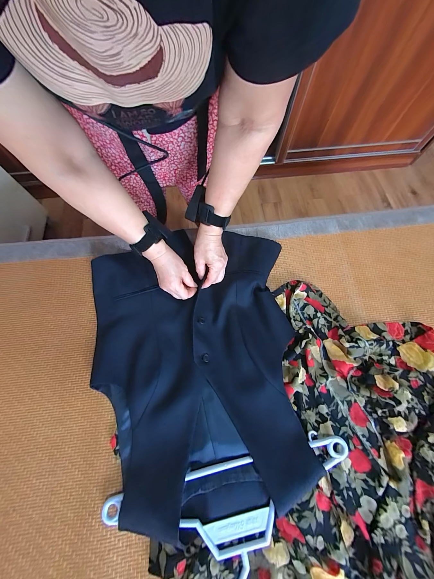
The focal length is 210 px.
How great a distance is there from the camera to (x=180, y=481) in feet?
1.140

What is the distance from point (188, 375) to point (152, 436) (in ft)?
0.387

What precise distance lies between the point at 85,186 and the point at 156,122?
0.131 metres

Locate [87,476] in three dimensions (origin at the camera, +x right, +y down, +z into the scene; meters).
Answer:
(-0.229, 0.331, 0.367)

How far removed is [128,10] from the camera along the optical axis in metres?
0.144

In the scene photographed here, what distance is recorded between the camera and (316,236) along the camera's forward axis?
0.525 meters

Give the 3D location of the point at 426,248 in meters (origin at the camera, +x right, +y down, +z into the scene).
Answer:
(0.528, -0.104, 0.525)

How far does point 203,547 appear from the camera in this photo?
32.8cm

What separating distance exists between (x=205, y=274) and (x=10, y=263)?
0.473 metres

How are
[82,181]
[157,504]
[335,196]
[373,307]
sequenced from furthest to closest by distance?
[335,196] → [373,307] → [157,504] → [82,181]

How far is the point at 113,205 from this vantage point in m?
0.323

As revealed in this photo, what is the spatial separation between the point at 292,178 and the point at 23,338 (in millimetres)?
1404

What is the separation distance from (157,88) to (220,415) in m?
0.477

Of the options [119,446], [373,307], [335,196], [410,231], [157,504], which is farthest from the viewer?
[335,196]

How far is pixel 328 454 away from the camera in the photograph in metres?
0.373

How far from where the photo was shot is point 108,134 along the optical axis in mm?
391

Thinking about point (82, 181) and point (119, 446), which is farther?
point (119, 446)

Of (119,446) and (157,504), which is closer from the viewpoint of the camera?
(157,504)

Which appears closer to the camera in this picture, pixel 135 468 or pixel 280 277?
pixel 135 468

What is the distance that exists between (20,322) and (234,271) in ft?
1.594

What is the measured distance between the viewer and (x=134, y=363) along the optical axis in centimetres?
41.5

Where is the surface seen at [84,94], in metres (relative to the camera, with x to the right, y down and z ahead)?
(-0.133, -0.195, 0.208)

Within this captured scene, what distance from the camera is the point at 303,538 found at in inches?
12.87
